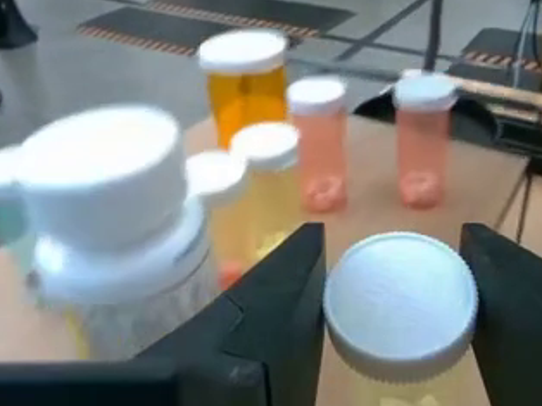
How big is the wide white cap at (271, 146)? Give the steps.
Real size ≈ 2.5 cm
Endpoints: (230, 146), (297, 146)
Apparent size = 297 - 230 = 67 px
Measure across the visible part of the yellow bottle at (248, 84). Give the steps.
Real size ≈ 3.9 cm
Endpoints: (210, 94), (284, 76)
Apparent size = √((284 - 210)² + (94 - 76)²) = 76 px
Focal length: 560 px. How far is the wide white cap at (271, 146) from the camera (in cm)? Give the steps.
Distance = focal length × real size / apparent size = 560 × 2.5 / 67 = 20.9 cm
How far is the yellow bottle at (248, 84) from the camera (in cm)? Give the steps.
Distance = focal length × real size / apparent size = 560 × 3.9 / 76 = 28.7 cm
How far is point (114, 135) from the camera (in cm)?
15.6
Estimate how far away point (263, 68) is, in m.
0.276
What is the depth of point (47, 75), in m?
2.796
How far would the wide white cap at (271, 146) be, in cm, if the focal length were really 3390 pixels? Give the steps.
Distance = focal length × real size / apparent size = 3390 × 2.5 / 67 = 126.5 cm
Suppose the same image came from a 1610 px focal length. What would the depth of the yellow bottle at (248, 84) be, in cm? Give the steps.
Distance = focal length × real size / apparent size = 1610 × 3.9 / 76 = 82.6 cm
